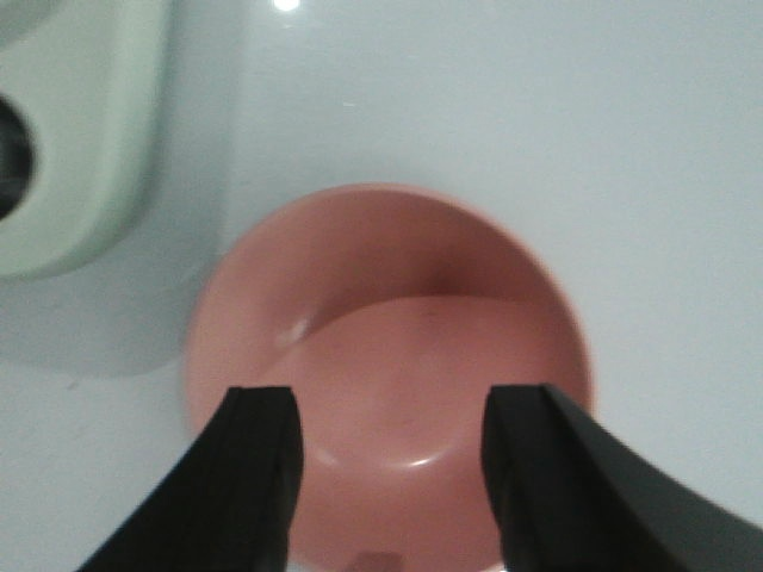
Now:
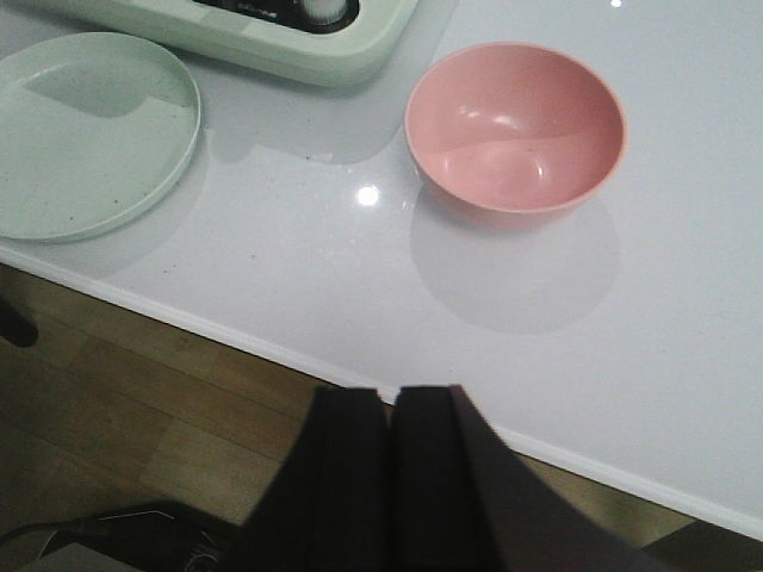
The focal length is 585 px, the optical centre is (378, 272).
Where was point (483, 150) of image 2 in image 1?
[348, 340]
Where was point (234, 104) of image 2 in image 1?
out of view
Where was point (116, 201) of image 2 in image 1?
out of view
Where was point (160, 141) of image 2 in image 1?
out of view
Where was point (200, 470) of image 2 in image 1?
hidden
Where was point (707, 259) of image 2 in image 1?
[722, 475]
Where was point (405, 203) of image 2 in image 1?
hidden
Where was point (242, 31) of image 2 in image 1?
out of view
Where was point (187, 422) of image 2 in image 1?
hidden
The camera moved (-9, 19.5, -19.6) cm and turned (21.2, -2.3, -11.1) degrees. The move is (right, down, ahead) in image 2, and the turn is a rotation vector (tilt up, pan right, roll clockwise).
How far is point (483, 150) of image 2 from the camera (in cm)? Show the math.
In image 1: (348, 340)
Lens distortion: small
Without the rotation = (348, 340) rotated by (-21.2, 2.3, 11.1) degrees = (333, 573)
Parallax in y = 573 - 150 = 423 px
Pixels from centre = 573 - 272 = 301 px
Depth = (focal length * move down - pixels from centre * move ahead) / parallax = (585 * 19.5 - 301 * (-19.6)) / 423 = (11407.5 - (-5899.6)) / 423 = 17307.1 / 423 = 40.9 cm
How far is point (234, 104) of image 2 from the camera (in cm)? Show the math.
In image 1: out of view, so can't triangulate
Depth ~ 44.7 cm
